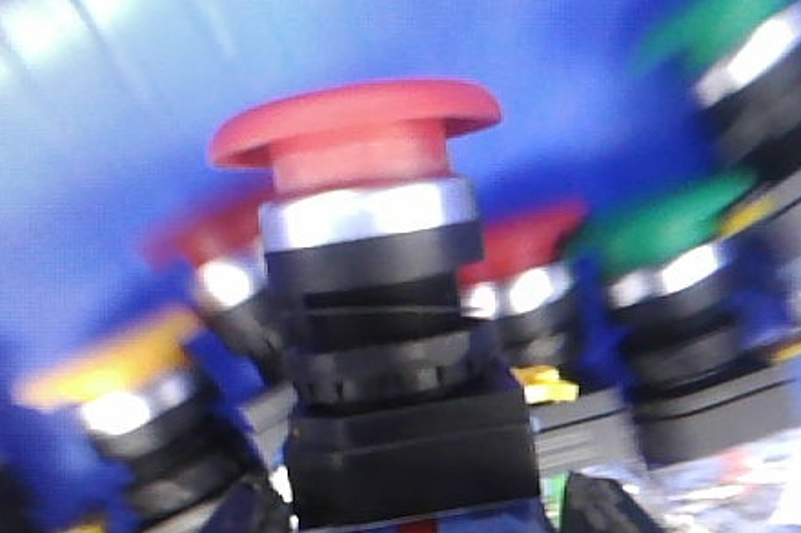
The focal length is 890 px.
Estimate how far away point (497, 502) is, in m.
0.113
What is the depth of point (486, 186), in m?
0.220
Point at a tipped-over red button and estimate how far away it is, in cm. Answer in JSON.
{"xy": [377, 131], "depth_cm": 11.0}
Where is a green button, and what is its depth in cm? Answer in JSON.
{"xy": [714, 24], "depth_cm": 18.8}
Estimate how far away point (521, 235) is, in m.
0.195
